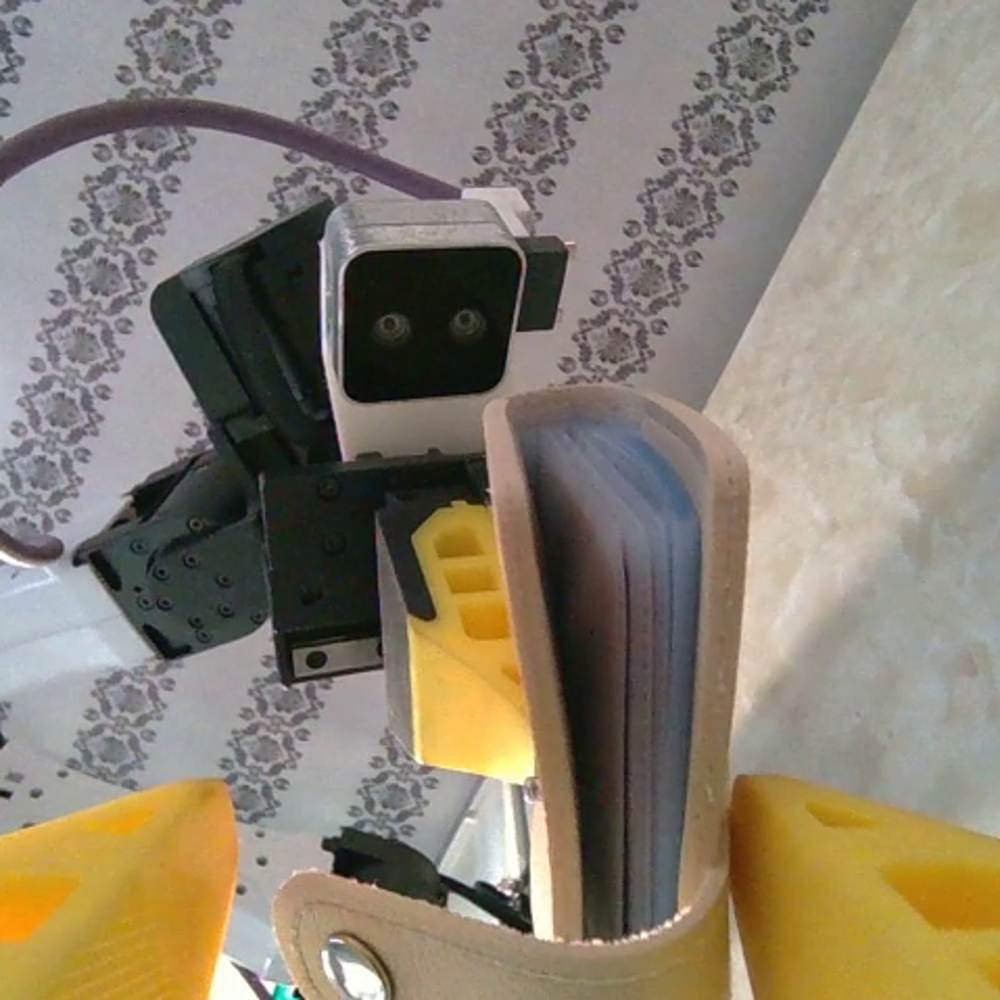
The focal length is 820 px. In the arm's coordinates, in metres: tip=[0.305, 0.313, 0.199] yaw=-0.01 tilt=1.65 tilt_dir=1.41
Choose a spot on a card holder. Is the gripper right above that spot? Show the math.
Card holder: pixel (656, 875)
Where the gripper would land: (571, 856)
Error right in the picture: about 0.005 m
Error up in the picture: about -0.006 m
Picture right, in the arm's axes = (cos(yaw), sin(yaw)) = (cos(-0.01), sin(-0.01)) = (1.000, -0.010)
Picture up, in the arm's axes = (-sin(yaw), cos(yaw)) = (0.010, 1.000)
Move = error right * picture right + error up * picture up = 0.005 * (1.000, -0.010) + (-0.006) * (0.010, 1.000) = (0.005, -0.006) m
Target = tip + move = (0.305, 0.313) + (0.005, -0.006) = (0.310, 0.307) m
Distance to move = sqrt(0.005^2 + (-0.006)^2) = 0.008 m
Lined up (within 0.02 m)? 0.008 < 0.02, so yes
